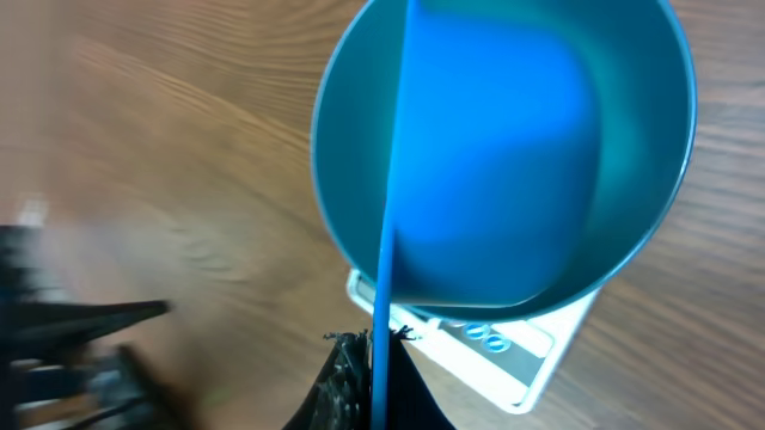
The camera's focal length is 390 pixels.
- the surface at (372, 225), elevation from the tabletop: 3 inches.
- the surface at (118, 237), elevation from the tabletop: 0 inches.
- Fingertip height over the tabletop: 7 inches.
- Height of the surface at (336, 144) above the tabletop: 4 inches.
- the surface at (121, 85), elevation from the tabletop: 0 inches.
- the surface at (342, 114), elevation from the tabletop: 3 inches.
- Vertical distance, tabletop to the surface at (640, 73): 3 inches.
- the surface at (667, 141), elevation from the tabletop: 4 inches.
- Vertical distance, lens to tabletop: 10 inches.
